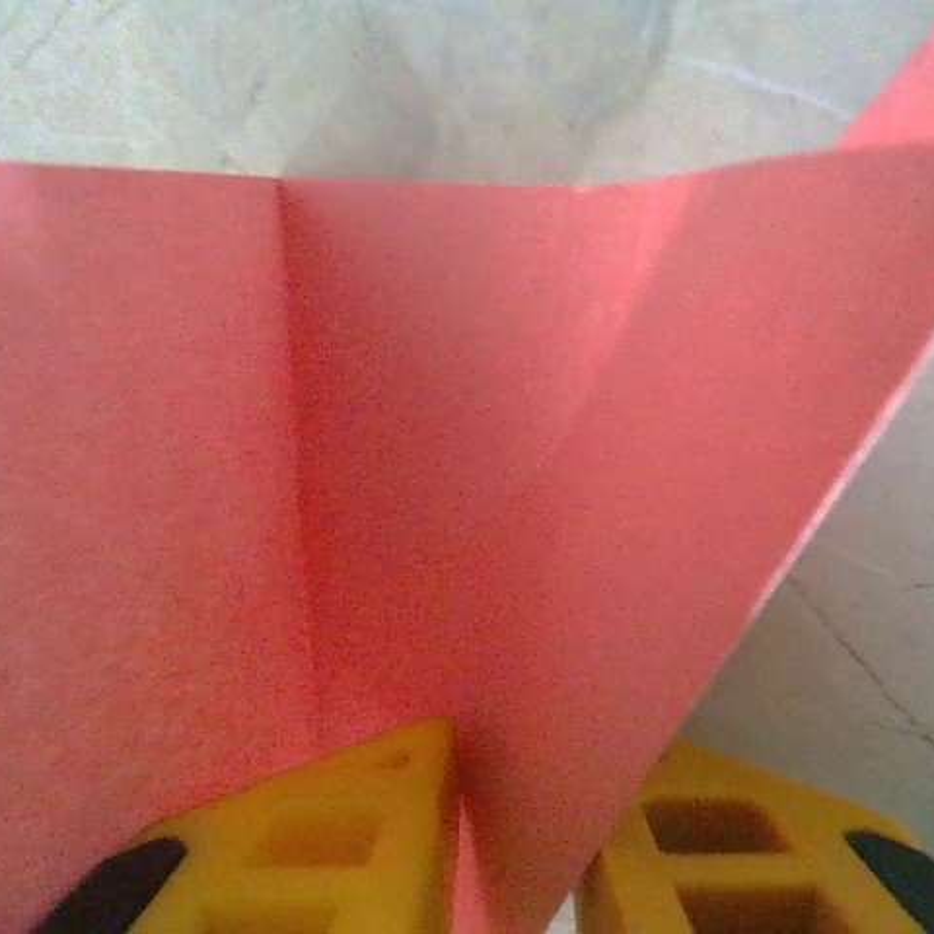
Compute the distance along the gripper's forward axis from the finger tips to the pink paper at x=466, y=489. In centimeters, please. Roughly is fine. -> Estimated 1 centimeter.
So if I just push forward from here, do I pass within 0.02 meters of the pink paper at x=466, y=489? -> No
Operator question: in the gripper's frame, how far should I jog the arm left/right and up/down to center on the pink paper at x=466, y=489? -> It's 0.005 meters left and 0.032 meters up.
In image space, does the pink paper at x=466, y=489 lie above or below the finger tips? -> In the photo, the pink paper at x=466, y=489 is above the finger tips.
